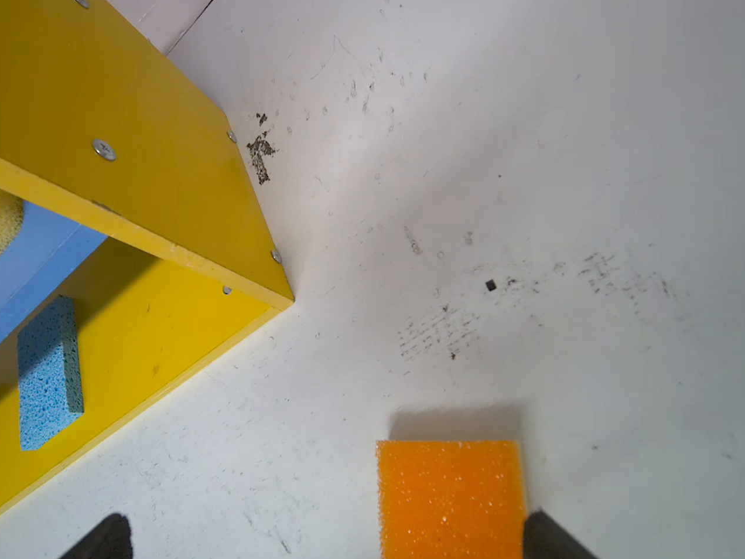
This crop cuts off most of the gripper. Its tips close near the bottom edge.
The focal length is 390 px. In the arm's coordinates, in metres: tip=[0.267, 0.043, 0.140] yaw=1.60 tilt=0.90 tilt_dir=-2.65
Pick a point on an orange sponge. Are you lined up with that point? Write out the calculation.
Orange sponge: pixel (452, 546)
Going straight down, the gripper lands at: (443, 492)
Offset right in the image ≈ 0.002 m
Offset up in the image ≈ -0.021 m
Image right, in the arm's axes = (cos(yaw), sin(yaw)) = (cos(1.60), sin(1.60)) = (-0.029, 1.000)
Image up, in the arm's axes = (-sin(yaw), cos(yaw)) = (-1.000, -0.029)
Move = offset right · image right + offset up · image up = 0.002 · (-0.029, 1.000) + (-0.021) · (-1.000, -0.029) = (0.021, 0.003) m
New position = tip + move = (0.267, 0.043) + (0.021, 0.003) = (0.288, 0.046) m
Length of the move = √(0.021² + 0.003²) = 0.021 m
Lined up (within 0.02 m)? 0.021 ≥ 0.02, so no
